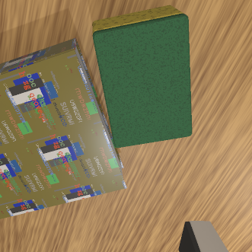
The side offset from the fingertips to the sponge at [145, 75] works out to 4.4 centimetres to the right.
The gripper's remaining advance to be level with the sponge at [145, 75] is 10.3 centimetres.
